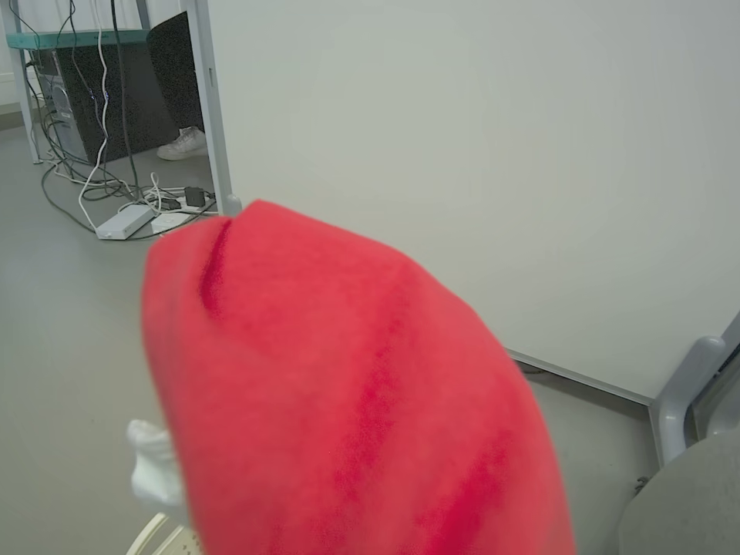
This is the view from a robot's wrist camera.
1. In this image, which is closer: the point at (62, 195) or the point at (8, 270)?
point at (8, 270)
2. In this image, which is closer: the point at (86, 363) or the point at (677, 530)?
point at (677, 530)
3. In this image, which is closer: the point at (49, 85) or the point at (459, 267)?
point at (459, 267)
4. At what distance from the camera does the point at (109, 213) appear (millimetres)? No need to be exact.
1271
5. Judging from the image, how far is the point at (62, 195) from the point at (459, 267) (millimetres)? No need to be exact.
1469
